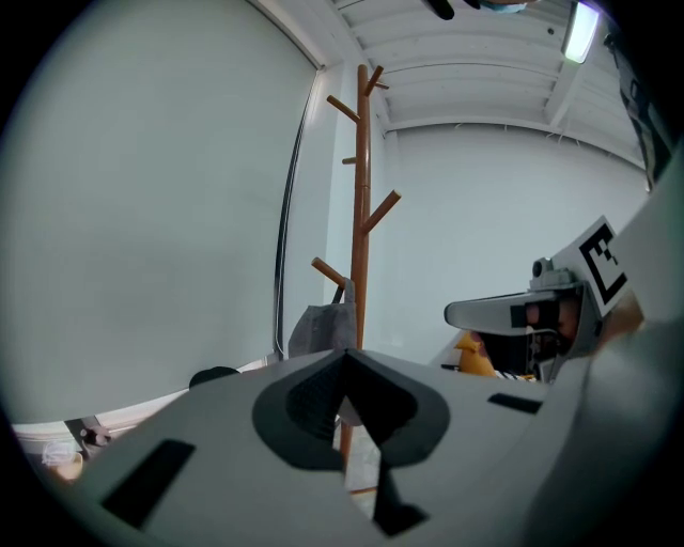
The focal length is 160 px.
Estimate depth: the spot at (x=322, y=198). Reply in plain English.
Around 25.4 inches.

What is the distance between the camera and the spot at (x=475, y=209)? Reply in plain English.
I'd say 45.1 inches.

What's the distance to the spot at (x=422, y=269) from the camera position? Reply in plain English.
The spot at (x=422, y=269) sits about 53.3 inches away.

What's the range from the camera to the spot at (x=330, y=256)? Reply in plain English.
26.1 inches.

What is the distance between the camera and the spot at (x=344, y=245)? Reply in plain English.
Depth: 29.9 inches.

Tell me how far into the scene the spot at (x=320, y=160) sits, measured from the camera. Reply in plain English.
I'd say 25.7 inches.

